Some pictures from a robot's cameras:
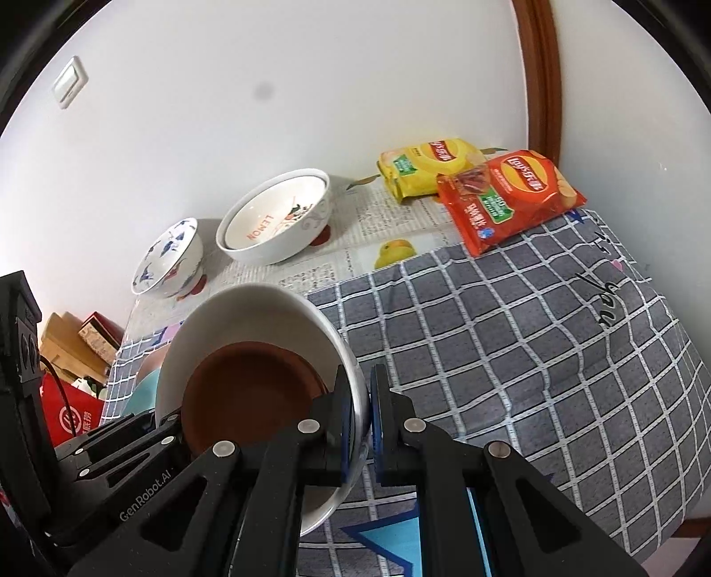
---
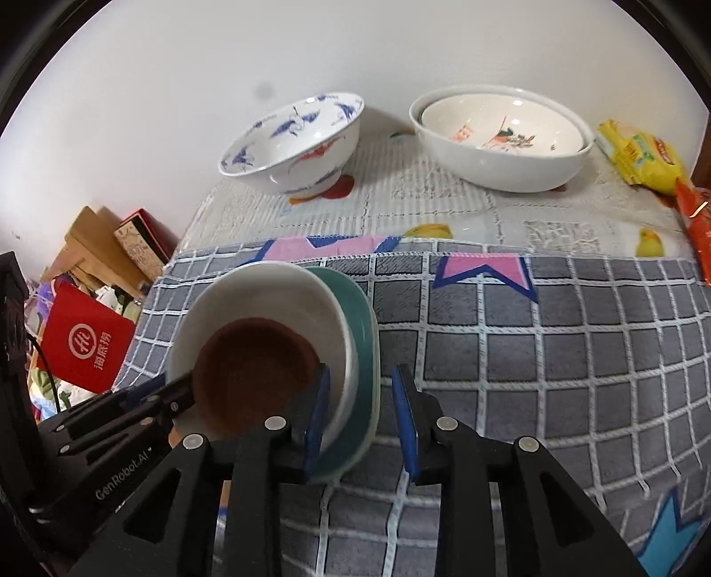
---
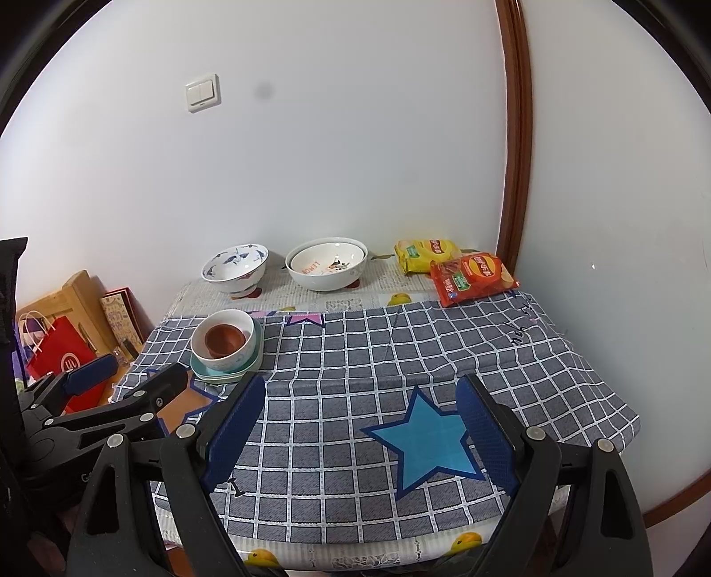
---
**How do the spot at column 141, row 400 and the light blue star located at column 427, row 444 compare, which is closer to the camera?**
The spot at column 141, row 400.

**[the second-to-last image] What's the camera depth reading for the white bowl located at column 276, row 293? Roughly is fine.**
0.16 metres from the camera.

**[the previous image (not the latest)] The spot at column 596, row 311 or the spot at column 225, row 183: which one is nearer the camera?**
Should be the spot at column 596, row 311.

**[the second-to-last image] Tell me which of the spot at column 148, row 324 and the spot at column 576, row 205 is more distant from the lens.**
Farther: the spot at column 148, row 324

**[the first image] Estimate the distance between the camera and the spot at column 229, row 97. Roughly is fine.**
Estimated at 0.31 metres.

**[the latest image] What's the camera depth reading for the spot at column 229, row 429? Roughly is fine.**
0.08 metres from the camera.

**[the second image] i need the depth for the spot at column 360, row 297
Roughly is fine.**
Its depth is about 0.17 metres.

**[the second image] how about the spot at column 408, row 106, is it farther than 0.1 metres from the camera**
yep

